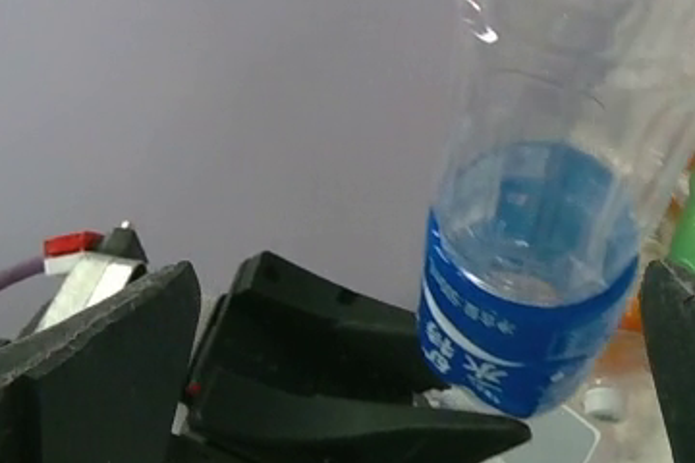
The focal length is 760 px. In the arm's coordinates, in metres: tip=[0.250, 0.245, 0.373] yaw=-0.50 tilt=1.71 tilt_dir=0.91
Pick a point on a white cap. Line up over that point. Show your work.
White cap: at (605, 404)
Where the gripper would land: below the picture
Offset right in the picture ≈ -0.172 m
Offset up in the picture ≈ 0.213 m
Picture right, in the arm's axes = (cos(yaw), sin(yaw)) = (cos(-0.50), sin(-0.50)) = (0.878, -0.479)
Picture up, in the arm's axes = (-sin(yaw), cos(yaw)) = (0.479, 0.878)
Move = offset right × picture right + offset up × picture up = -0.172 × (0.878, -0.479) + 0.213 × (0.479, 0.878) = (-0.049, 0.269) m
Target = tip + move = (0.250, 0.245) + (-0.049, 0.269) = (0.201, 0.514) m
Length of the move = √((-0.049)² + 0.269²) = 0.273 m
Lined up before the move (within 0.02 m)? 0.273 ≥ 0.02, so no
